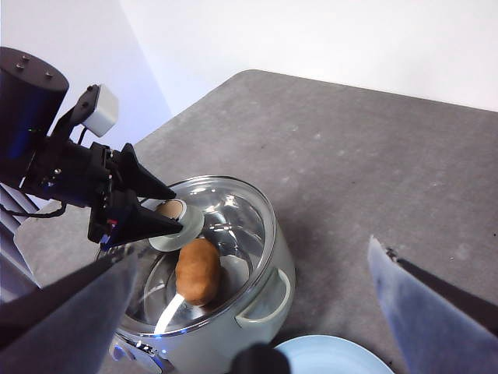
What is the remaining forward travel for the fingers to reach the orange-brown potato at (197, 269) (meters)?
0.265m
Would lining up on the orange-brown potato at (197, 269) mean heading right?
No
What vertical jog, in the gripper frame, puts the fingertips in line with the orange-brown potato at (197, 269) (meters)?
Down 0.191m
